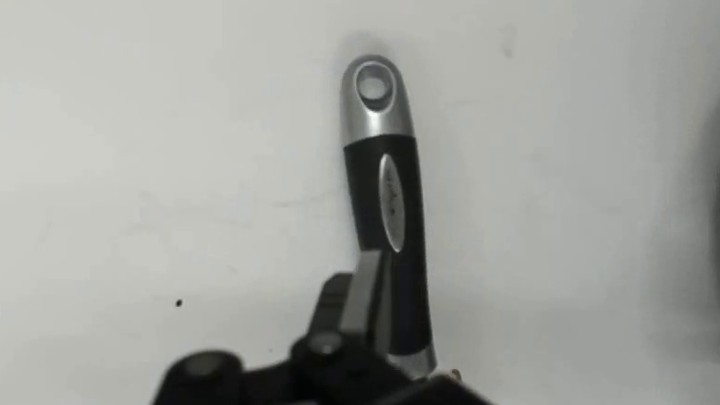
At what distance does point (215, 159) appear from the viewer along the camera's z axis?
0.276m

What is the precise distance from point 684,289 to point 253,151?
205 mm

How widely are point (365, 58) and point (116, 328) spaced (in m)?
0.145

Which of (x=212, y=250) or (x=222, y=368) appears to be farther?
(x=212, y=250)

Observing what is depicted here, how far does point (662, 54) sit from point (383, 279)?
20.6cm

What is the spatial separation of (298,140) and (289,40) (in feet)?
0.128

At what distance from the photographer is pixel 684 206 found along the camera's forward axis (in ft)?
0.970

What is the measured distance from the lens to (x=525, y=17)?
275 mm

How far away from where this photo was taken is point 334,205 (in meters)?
0.283

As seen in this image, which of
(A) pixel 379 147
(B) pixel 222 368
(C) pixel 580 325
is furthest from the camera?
(C) pixel 580 325

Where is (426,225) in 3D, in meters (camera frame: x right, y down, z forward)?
(0.028, 0.010, 0.288)

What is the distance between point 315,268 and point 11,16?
14.3 centimetres

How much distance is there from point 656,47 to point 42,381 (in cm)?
28.7

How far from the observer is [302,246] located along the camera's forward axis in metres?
0.285

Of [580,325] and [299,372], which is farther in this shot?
[580,325]

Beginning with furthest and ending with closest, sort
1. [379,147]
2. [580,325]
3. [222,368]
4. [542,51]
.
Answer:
[580,325] → [542,51] → [379,147] → [222,368]

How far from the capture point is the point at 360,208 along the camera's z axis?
26.0cm

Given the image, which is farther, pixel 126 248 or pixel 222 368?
pixel 126 248

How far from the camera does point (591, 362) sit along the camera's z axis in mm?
305

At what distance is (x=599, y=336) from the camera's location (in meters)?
0.303

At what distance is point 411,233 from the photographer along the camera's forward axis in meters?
0.262

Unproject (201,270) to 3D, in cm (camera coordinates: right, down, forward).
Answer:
(-6.3, 2.7, 28.3)

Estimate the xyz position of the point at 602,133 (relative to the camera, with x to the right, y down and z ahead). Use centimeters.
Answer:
(10.6, -3.0, 28.7)
